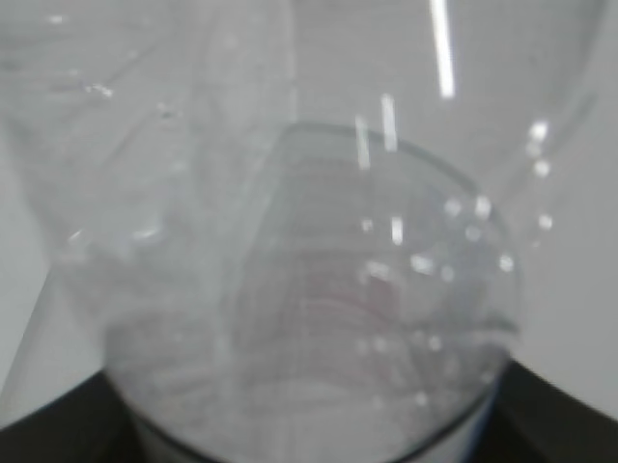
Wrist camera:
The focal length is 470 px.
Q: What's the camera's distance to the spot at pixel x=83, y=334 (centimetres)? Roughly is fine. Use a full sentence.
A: The depth of the spot at pixel x=83, y=334 is 46 cm.
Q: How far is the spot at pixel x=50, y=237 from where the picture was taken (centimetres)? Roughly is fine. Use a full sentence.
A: In this image, the depth of the spot at pixel x=50, y=237 is roughly 47 cm.
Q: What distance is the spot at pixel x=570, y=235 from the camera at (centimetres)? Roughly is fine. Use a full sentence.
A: The spot at pixel x=570, y=235 lies at roughly 35 cm from the camera.
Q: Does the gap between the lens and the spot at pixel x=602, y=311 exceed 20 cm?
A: yes
